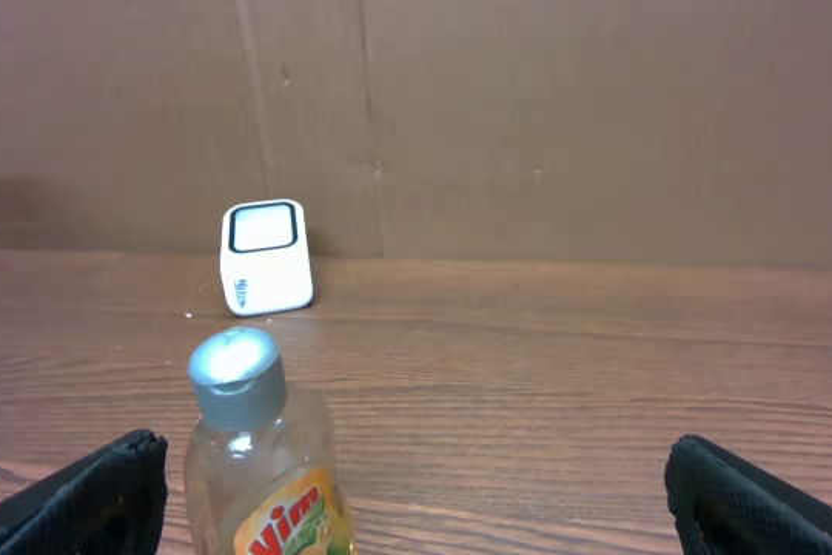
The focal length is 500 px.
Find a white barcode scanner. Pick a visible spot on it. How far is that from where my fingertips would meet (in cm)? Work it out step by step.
Where the fingertips would meet: pixel (427, 459), depth: about 9.5 cm
White barcode scanner: pixel (267, 278), depth: about 51.1 cm
Forward = object depth - fingertip depth = 51.1 - 9.5 = 41.6 cm
Right of the fingertips: about -16.5 cm
Down from the fingertips: about -3.2 cm
Straight-line distance = sqrt(forward^2 + right^2 + down^2) = sqrt(41.6^2 + (-16.5)^2 + (-3.2)^2) = 44.9 cm
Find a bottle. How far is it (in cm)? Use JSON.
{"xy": [267, 509], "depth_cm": 17.9}
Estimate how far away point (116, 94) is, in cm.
62.8
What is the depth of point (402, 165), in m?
0.602
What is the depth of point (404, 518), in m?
0.296
